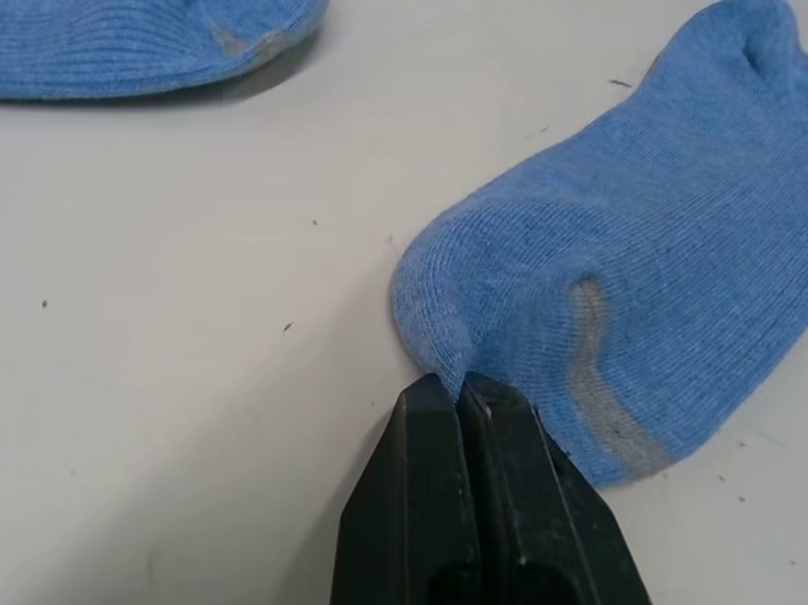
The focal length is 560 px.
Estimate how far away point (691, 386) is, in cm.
10.6
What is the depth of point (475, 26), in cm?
18.8
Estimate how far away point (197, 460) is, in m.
0.089
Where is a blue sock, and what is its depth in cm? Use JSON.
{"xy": [638, 270], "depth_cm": 11.1}
